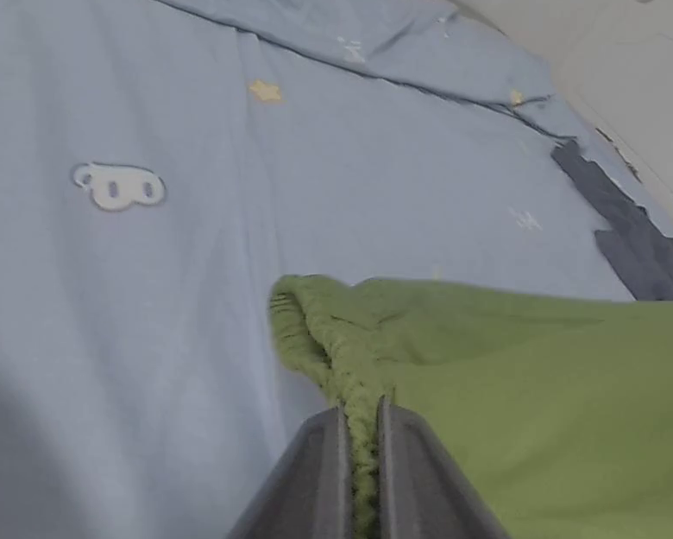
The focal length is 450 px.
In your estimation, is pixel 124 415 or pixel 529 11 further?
pixel 529 11

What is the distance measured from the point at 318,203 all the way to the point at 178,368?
15.9 centimetres

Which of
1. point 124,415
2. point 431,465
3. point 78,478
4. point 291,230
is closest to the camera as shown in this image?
point 431,465

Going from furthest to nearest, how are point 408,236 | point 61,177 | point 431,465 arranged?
point 408,236, point 61,177, point 431,465

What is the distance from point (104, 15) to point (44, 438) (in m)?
0.342

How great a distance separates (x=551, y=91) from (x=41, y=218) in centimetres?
86.7

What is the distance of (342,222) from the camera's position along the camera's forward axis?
31.1 cm

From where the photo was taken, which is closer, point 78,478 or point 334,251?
point 78,478

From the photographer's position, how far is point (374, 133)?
0.421m

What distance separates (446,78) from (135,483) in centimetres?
60.8

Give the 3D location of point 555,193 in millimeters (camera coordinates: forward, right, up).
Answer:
(579, 307, 99)

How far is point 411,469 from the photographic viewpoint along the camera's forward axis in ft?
0.250

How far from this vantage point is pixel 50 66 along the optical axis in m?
0.255

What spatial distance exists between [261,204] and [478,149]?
0.359 metres

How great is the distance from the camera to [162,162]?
0.259m

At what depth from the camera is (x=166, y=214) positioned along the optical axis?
23.7 cm

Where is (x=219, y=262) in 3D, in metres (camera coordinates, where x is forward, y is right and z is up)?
(0.237, -0.062, 0.003)

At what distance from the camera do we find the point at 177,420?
0.582 feet

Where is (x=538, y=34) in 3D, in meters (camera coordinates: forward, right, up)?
(1.300, 0.698, 0.788)

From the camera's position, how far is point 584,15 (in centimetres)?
113.6

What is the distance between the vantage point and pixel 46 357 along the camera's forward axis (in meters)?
0.164

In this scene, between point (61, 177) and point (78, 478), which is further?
point (61, 177)

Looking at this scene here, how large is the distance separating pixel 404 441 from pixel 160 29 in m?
0.401
